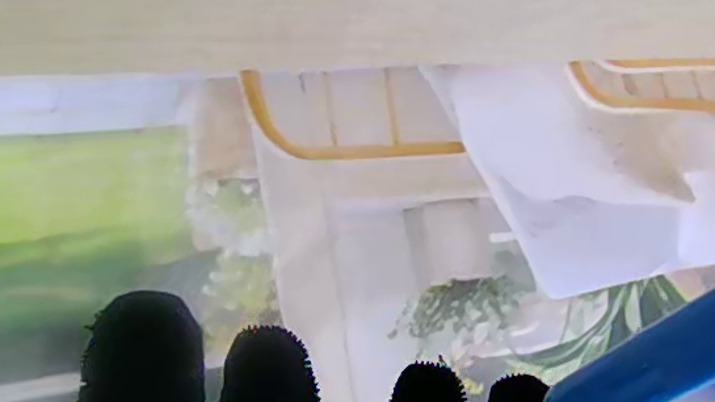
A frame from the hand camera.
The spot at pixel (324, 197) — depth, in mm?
592 mm
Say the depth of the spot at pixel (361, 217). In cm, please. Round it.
59 cm
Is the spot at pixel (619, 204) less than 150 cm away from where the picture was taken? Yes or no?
yes
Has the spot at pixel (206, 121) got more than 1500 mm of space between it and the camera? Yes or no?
no
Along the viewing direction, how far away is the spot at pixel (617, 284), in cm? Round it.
62 cm
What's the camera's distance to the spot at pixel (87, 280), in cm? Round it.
55 cm
